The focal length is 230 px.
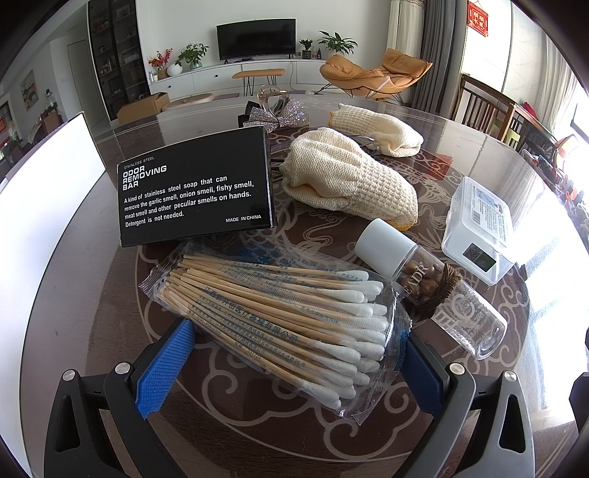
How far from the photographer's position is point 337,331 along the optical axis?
0.283 feet

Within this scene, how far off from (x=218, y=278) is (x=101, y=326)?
0.10m

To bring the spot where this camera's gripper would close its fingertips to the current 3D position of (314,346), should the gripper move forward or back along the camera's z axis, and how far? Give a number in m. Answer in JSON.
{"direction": "back", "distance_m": 0.046}

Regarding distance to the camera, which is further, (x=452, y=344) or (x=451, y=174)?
(x=451, y=174)

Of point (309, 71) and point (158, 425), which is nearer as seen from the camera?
point (158, 425)

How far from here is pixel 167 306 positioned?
11.4 cm

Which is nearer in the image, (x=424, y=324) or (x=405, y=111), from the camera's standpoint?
(x=424, y=324)

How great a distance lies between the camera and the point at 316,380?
0.259ft

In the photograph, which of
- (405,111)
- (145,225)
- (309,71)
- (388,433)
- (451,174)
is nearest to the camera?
(388,433)

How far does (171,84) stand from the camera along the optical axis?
1.85 m

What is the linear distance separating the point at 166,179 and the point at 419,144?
0.26m

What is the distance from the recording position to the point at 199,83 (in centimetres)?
191.2

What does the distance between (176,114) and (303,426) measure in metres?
0.48

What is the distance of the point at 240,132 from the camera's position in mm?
100

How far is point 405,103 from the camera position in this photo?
195.3 centimetres

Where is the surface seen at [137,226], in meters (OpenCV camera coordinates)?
(-0.085, -0.016, 0.108)

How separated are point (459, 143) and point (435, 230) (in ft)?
0.99

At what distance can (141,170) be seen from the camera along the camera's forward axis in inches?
4.10

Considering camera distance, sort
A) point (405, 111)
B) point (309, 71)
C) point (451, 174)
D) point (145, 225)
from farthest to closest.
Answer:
point (309, 71) → point (405, 111) → point (451, 174) → point (145, 225)

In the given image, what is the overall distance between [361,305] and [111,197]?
26.0cm

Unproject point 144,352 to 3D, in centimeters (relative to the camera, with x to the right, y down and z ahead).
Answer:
(-5.7, 3.9, 7.1)

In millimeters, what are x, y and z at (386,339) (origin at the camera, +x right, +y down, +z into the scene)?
(41, 35, 82)

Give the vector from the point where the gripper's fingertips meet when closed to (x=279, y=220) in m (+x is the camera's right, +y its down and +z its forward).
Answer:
(-0.005, -0.058, 0.026)

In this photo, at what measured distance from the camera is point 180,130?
276mm

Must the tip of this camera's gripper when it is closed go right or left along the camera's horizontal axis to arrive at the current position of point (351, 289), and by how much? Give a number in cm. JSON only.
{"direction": "right", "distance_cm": 2.7}

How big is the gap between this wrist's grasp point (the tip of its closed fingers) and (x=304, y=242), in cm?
4.6

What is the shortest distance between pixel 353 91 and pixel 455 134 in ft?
4.87
